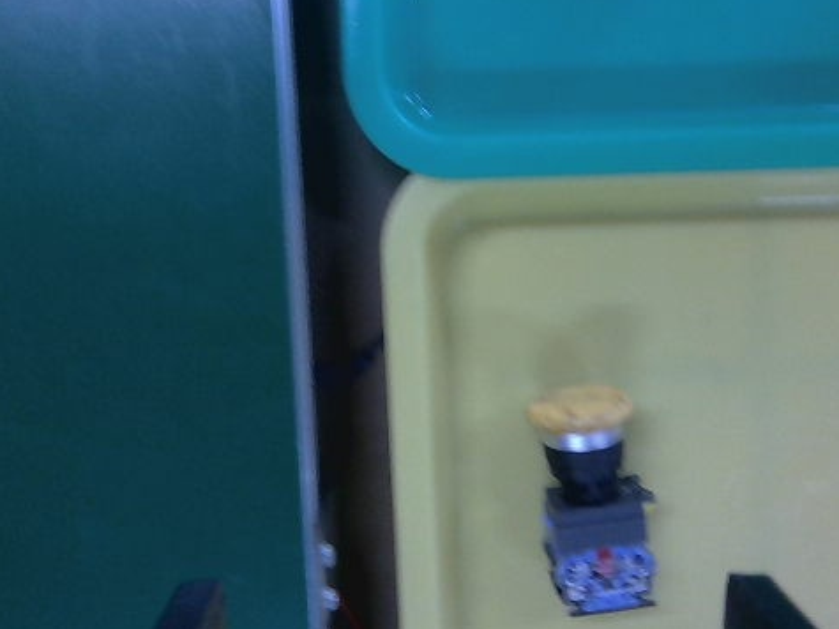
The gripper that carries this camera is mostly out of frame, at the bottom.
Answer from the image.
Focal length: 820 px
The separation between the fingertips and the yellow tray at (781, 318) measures 204 millimeters.
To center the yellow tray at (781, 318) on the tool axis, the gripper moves 129 millimeters right and 37 millimeters up.
